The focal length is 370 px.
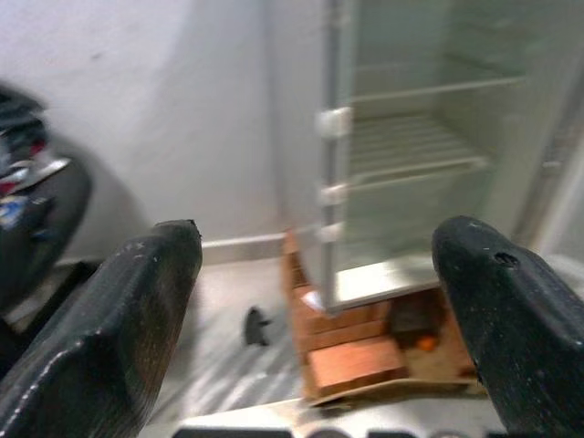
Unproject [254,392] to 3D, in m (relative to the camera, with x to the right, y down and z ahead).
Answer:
(-0.096, 0.414, 0.878)

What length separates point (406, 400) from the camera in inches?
33.57

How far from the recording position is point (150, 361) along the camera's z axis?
71 millimetres

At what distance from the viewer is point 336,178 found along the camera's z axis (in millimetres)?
575

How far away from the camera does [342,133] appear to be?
52.9 centimetres

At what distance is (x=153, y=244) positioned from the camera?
0.249ft

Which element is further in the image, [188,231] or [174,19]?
[174,19]

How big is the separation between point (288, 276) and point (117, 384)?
3.257 ft

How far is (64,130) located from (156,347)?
1.028m

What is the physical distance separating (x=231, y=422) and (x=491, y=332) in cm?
88.7

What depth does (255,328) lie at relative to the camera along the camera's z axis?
3.324 ft

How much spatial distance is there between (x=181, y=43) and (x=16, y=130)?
392 mm

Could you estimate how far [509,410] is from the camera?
0.232 feet

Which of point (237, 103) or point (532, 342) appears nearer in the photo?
point (532, 342)

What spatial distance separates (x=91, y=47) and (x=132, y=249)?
0.950 meters

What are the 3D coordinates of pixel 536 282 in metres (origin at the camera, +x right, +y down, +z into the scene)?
(0.043, 0.012, 0.066)

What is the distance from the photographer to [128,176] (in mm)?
1004

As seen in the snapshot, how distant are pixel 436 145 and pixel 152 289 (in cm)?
82.9

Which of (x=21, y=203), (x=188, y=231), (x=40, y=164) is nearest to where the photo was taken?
(x=188, y=231)

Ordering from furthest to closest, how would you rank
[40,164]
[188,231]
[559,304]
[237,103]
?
[237,103] > [40,164] > [188,231] > [559,304]

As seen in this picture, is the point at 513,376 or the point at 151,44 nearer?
the point at 513,376

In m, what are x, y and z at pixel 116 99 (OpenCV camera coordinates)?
(-0.429, -0.284, 0.891)

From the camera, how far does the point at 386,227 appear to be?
81.1cm
